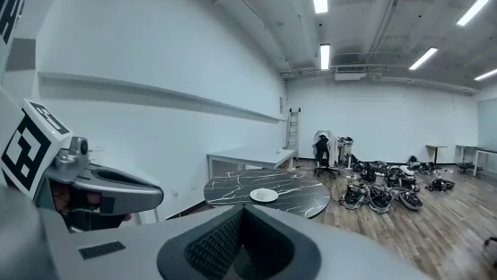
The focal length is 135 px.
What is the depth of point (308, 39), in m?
2.783
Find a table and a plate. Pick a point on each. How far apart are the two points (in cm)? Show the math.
Table: at (295, 193), depth ≈ 73.5 cm
Plate: at (265, 195), depth ≈ 71.7 cm
Gap in the image plane ≈ 18.5 cm
Depth gap = 73.5 − 71.7 = 1.8 cm
Distance = √(gap in the image plane² + depth gap²) = √(18.5² + 1.8²) = 18.6 cm
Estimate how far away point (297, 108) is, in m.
4.919
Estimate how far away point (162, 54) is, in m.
1.067
